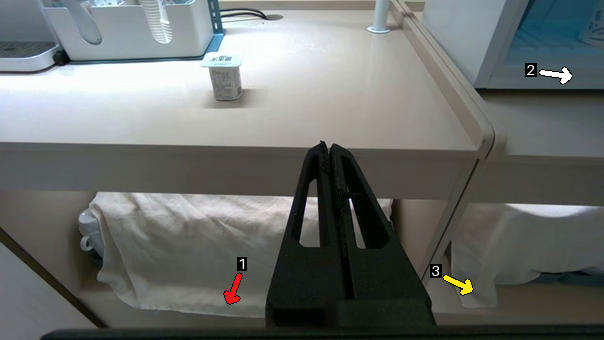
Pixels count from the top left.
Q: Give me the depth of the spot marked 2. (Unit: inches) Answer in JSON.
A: {"answer_in": 18.9}
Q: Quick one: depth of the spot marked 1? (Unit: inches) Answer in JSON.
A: {"answer_in": 29.7}
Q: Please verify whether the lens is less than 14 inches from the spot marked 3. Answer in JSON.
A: {"answer": false}
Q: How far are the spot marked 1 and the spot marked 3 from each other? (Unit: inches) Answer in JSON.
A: {"answer_in": 23.5}
